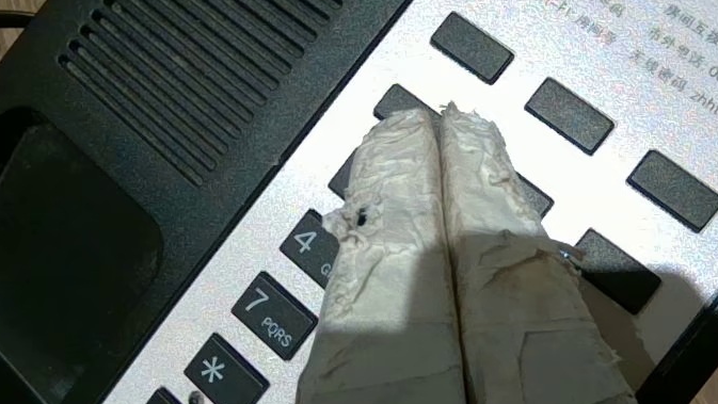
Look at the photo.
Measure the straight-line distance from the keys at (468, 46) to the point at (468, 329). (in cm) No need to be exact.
Around 7 centimeters.

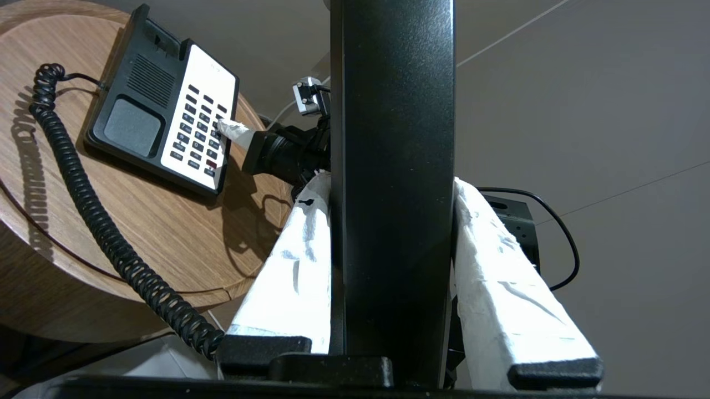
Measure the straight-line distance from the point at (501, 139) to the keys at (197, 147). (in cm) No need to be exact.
Around 83 centimeters.

